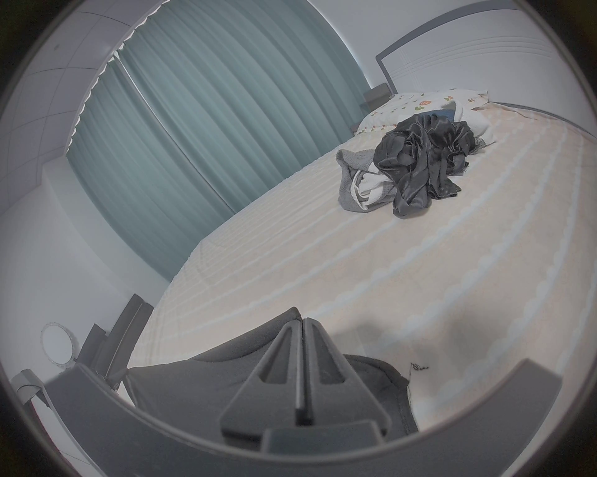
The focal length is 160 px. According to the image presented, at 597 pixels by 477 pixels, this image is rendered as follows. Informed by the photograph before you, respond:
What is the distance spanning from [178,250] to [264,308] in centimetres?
210.0

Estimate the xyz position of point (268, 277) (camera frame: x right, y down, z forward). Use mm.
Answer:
(-65, 86, 341)

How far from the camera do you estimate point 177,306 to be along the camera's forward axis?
533mm

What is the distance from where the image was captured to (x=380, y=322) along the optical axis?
0.513 ft

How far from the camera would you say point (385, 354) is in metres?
0.128

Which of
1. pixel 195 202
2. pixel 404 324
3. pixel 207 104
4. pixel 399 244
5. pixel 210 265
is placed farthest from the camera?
pixel 195 202

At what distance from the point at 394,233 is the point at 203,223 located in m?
1.813

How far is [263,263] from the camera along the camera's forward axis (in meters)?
0.399

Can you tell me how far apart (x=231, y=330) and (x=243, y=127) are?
144.8cm

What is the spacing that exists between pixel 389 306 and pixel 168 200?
78.78 inches

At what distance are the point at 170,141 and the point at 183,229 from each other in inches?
37.69

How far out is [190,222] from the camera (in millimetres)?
1579

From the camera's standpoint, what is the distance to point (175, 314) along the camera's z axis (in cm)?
48.9

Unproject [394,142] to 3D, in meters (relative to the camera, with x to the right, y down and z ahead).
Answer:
(0.182, -0.182, 0.251)

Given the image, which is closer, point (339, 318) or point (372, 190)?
point (339, 318)

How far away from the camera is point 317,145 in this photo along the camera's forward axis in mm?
1300

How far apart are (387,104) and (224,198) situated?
5.038ft

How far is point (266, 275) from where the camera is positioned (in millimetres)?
354

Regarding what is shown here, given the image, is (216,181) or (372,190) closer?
(372,190)

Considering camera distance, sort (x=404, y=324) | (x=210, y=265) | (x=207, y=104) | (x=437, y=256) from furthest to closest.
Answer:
1. (x=207, y=104)
2. (x=210, y=265)
3. (x=437, y=256)
4. (x=404, y=324)

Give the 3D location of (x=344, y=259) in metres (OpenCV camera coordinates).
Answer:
(0.075, 0.036, 0.258)

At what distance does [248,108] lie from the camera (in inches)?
41.98

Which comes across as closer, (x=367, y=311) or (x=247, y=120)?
(x=367, y=311)
